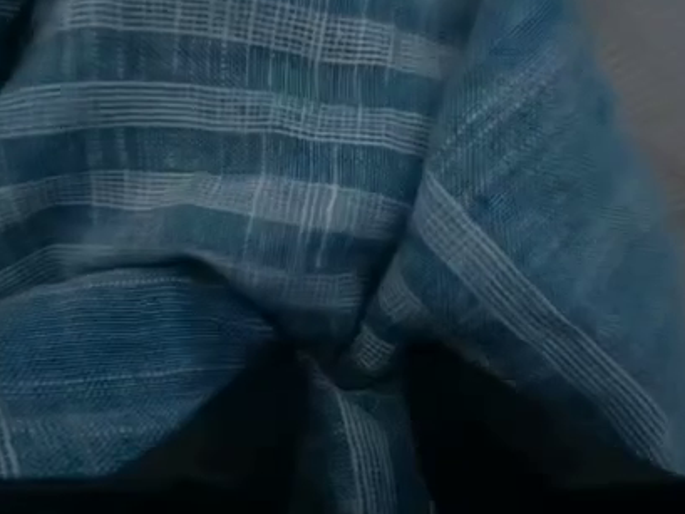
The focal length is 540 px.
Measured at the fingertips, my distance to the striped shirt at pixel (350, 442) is 2.2 cm.
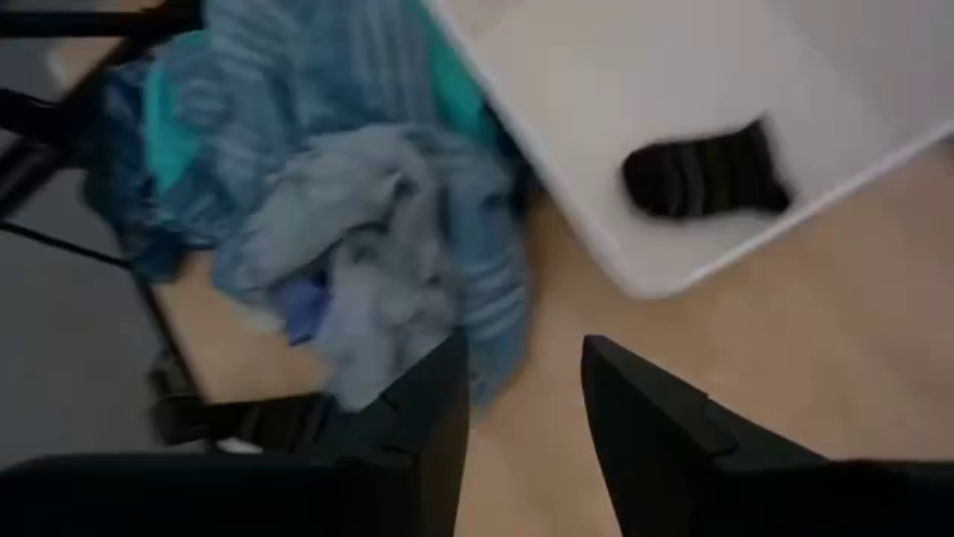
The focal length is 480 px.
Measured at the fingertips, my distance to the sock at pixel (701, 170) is 36.2 cm.
